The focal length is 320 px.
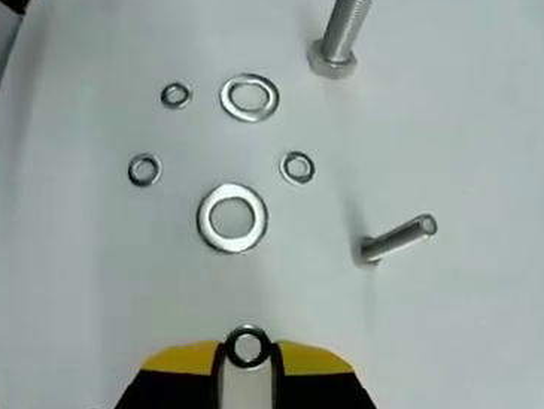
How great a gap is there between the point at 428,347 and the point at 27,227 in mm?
240

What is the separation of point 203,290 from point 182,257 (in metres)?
0.019

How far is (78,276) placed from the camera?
0.456 ft

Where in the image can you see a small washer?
(246, 350)

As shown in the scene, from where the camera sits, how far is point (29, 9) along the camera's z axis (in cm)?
19.5

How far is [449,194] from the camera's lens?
0.182 metres

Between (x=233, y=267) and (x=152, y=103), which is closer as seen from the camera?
(x=233, y=267)

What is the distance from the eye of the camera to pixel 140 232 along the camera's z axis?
0.495 feet

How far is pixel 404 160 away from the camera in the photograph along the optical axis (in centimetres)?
18.5

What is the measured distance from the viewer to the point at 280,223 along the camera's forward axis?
162 mm

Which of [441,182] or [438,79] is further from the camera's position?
[438,79]

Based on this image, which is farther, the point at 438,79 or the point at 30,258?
the point at 438,79

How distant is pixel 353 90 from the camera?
0.196 m

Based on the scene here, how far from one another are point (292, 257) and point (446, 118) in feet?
0.509

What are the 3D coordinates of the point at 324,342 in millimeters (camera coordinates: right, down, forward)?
(27, 69, 147)

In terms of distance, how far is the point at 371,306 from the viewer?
15.5cm

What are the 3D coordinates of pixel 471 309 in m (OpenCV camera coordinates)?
(0.127, 0.064, 0.162)

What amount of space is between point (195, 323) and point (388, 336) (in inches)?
3.96
